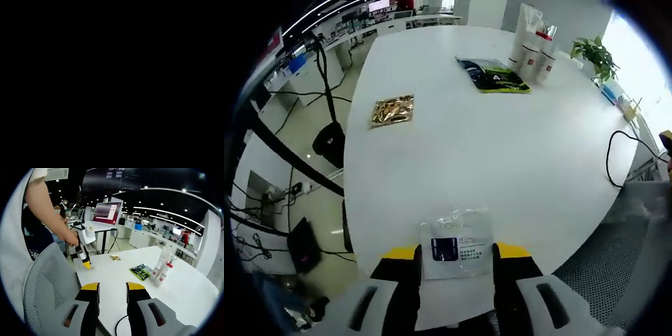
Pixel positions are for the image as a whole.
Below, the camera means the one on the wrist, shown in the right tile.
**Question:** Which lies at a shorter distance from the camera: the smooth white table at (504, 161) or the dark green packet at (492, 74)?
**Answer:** That would be the smooth white table.

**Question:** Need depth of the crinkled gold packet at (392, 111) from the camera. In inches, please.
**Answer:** The crinkled gold packet at (392, 111) sits about 7.3 in away.

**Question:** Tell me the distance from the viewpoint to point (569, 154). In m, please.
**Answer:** Looks like 0.179 m.

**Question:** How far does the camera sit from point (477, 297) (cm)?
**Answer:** 10.6 cm, roughly.

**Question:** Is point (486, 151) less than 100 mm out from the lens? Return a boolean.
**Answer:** false

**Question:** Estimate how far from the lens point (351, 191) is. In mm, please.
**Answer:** Its depth is about 138 mm.

